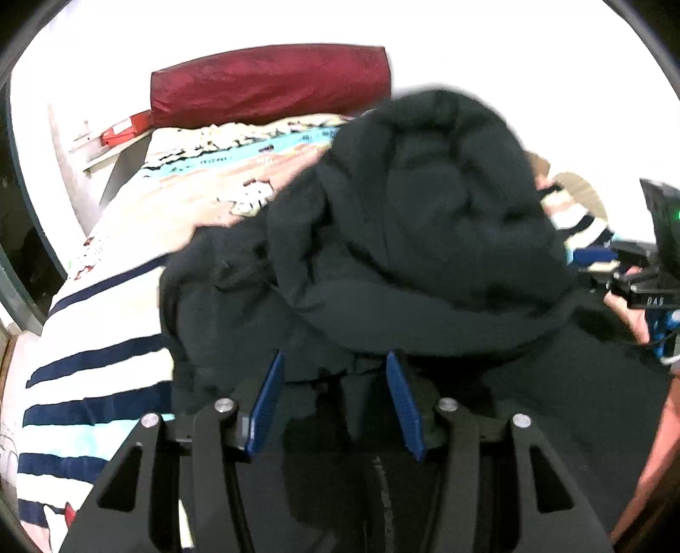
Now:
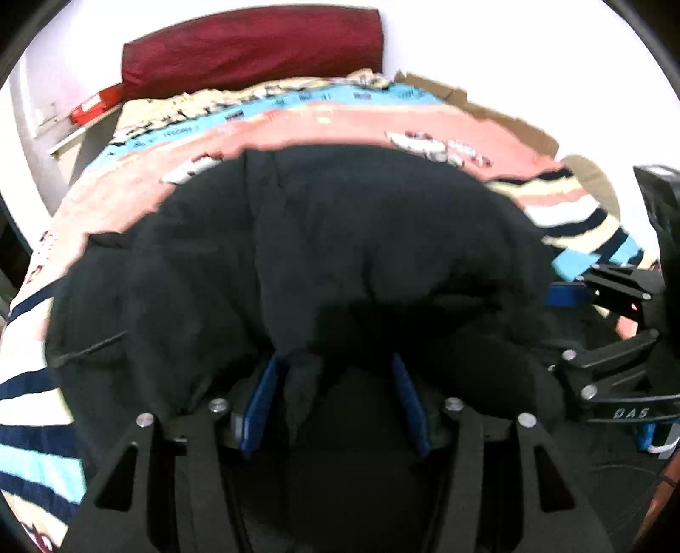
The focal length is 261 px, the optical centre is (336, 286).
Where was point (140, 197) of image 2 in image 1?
[201, 211]
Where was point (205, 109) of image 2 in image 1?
[235, 142]
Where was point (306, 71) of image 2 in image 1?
[322, 108]
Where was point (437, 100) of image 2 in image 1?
hidden
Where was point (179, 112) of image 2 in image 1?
[209, 142]
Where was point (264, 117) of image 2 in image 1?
[295, 151]
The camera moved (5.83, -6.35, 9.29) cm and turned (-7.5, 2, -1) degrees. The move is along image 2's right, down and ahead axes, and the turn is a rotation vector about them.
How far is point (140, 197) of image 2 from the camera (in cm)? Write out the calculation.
Same point in image 1: (201, 211)
Lens distortion: too large to triangulate
Depth ≈ 35.4 cm
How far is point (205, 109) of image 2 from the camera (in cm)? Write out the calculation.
Same point in image 1: (235, 142)
Lens distortion: too large to triangulate
Depth ≈ 78.9 cm
